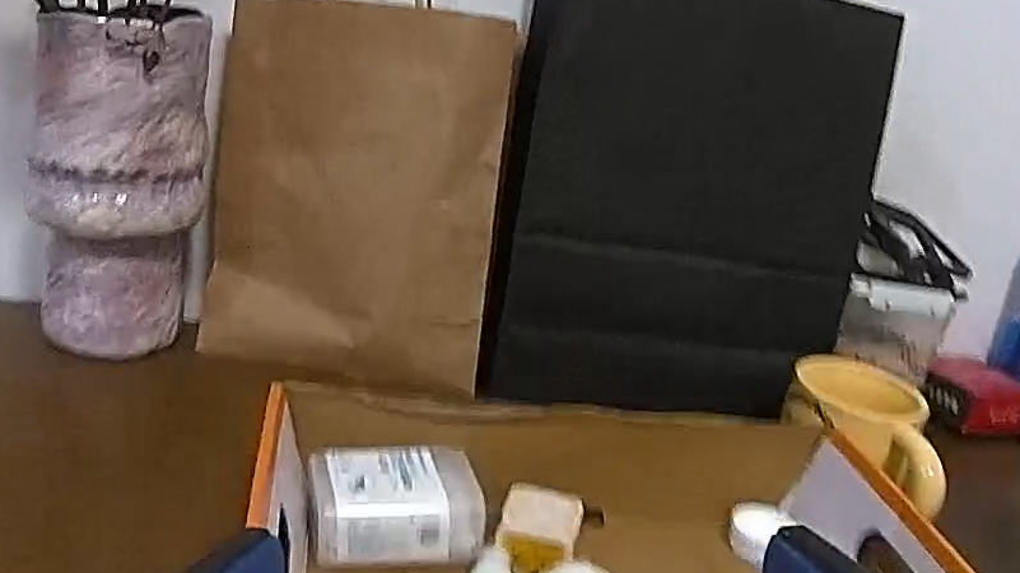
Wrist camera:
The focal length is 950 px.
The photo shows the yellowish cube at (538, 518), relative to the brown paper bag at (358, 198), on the right.
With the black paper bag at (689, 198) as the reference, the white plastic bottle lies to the left in the picture.
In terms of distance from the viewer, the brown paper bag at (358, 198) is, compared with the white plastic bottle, farther.
